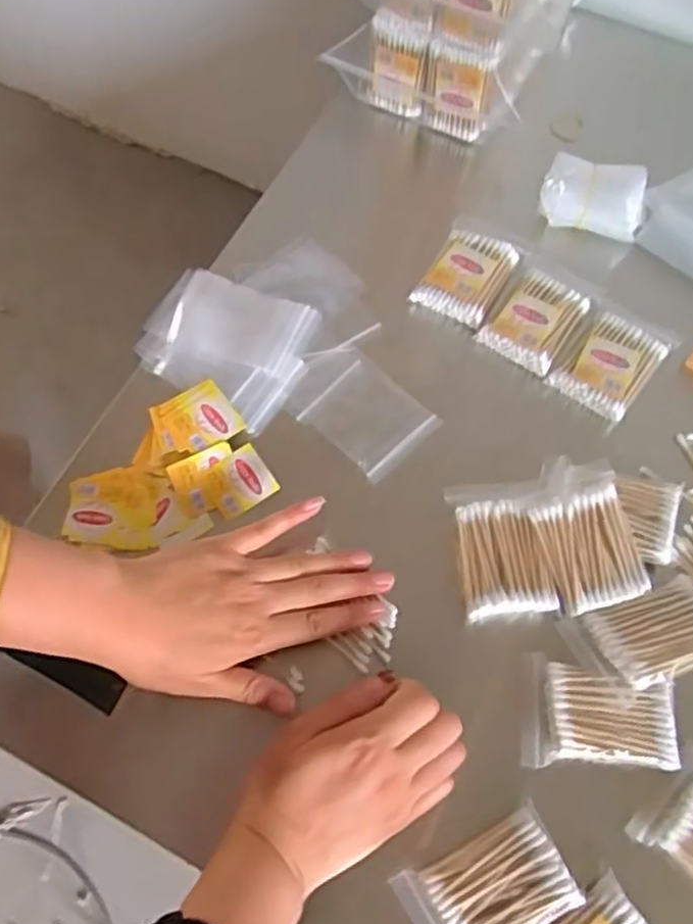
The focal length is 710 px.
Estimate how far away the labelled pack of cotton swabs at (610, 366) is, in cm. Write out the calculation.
Edges: (643, 322), (582, 406)
Real span ≈ 7.7 cm
Span in the image = √((643 − 582)² + (406 − 322)²) = 104 px
Distance from the camera = focal length × real span / span in the image = 710 × 7.7 / 104 = 52.6 cm
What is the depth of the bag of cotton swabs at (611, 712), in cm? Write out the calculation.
Edges: (523, 712), (674, 712)
Real span ≈ 9.2 cm
Span in the image = 674 − 523 = 151 px
Distance from the camera = focal length × real span / span in the image = 710 × 9.2 / 151 = 43.3 cm
